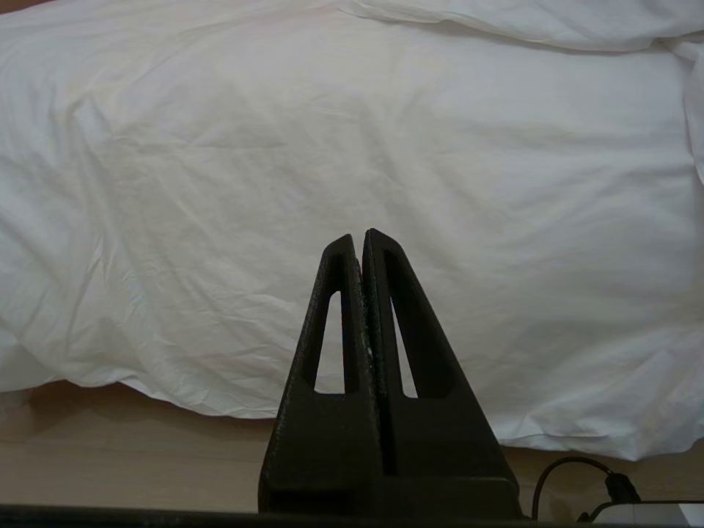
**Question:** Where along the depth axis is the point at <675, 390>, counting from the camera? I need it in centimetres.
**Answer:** 53 cm, roughly.

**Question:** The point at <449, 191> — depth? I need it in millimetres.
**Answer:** It's about 475 mm away.

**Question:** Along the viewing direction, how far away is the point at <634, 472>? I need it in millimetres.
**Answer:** Roughly 737 mm from the viewpoint.

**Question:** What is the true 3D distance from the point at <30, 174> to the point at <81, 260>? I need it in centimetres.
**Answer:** Best guess: 11 cm.

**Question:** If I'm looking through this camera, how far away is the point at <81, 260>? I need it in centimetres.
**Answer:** That's 52 cm.

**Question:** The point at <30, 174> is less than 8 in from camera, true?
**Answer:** no

